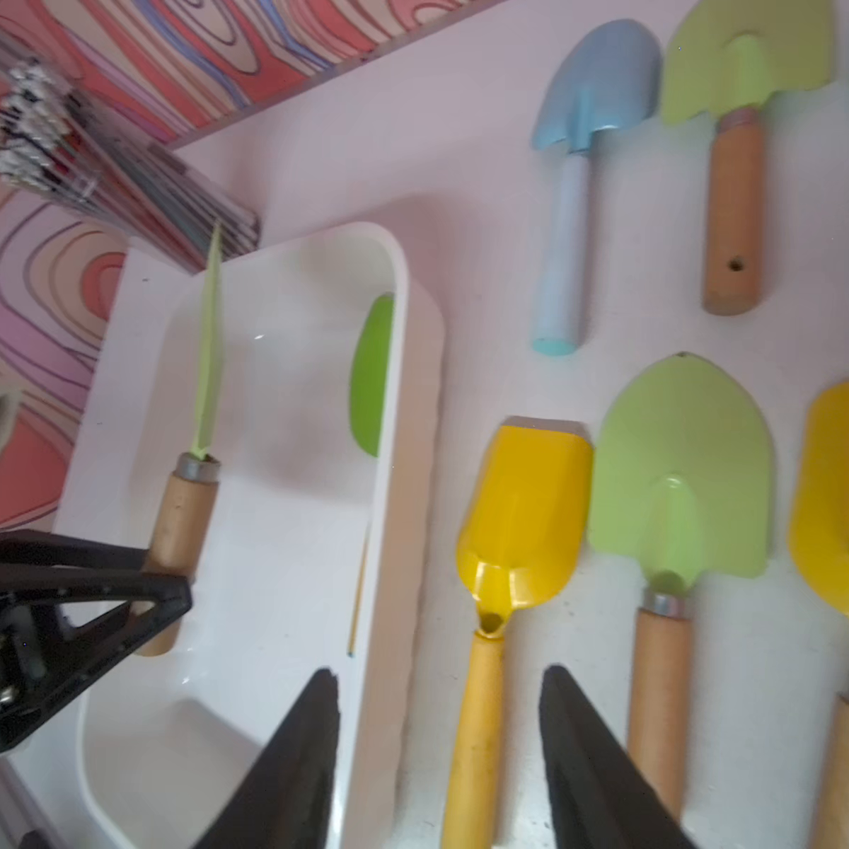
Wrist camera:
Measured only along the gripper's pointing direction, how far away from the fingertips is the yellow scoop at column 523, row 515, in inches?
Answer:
5.4in
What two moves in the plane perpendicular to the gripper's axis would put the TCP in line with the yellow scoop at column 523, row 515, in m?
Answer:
right 0.042m and down 0.060m
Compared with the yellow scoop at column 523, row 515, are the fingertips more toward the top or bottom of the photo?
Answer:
bottom
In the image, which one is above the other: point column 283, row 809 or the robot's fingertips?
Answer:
the robot's fingertips
